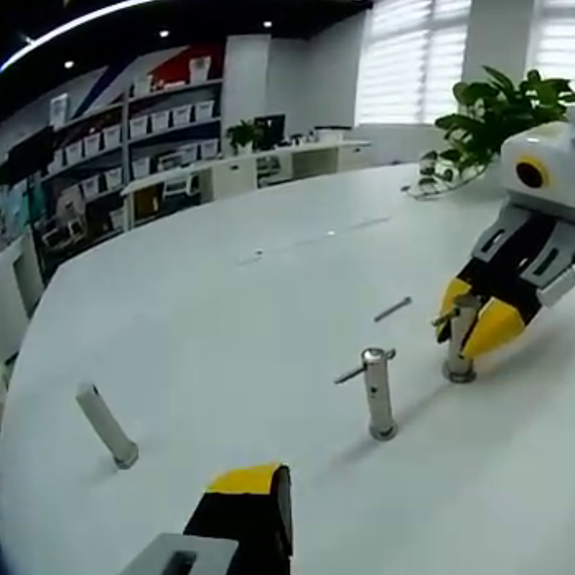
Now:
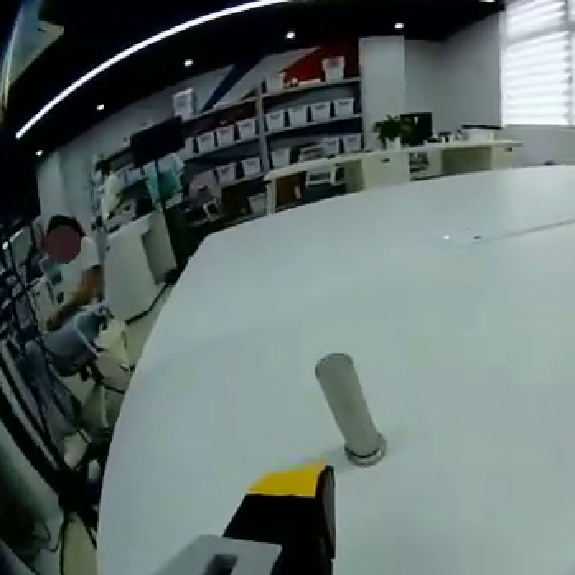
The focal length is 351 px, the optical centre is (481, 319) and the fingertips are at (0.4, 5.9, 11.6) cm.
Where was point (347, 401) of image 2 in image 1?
[100, 419]
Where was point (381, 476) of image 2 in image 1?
[132, 478]
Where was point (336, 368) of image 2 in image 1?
[86, 395]
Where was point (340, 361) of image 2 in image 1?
[88, 390]
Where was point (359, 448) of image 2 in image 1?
[118, 456]
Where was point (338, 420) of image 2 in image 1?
[100, 435]
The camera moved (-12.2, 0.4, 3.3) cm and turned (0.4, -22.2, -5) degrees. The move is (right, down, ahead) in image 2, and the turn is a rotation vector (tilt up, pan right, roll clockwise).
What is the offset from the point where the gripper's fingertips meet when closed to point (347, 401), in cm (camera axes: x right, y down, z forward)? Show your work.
Match in image 1: (100, 419)
Lens distortion: too large to triangulate
Depth ≈ 15.8 cm
Right of the camera ≈ -6.5 cm
Down from the camera ≈ 4.0 cm
Offset = (right, down, depth) - fingertips = (-6.5, 4.0, 15.8) - (0.4, 5.9, 11.6) = (-6.9, -1.9, 4.2) cm
Between the fingers? no
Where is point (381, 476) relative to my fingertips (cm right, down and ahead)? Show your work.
Match in image 1: (132, 478)
Lens distortion: too large to triangulate
Depth ≈ 17.0 cm
Right of the camera ≈ -5.4 cm
Down from the camera ≈ 8.5 cm
Offset = (right, down, depth) - fingertips = (-5.4, 8.5, 17.0) - (0.4, 5.9, 11.6) = (-5.8, 2.6, 5.4) cm
Between the fingers? no
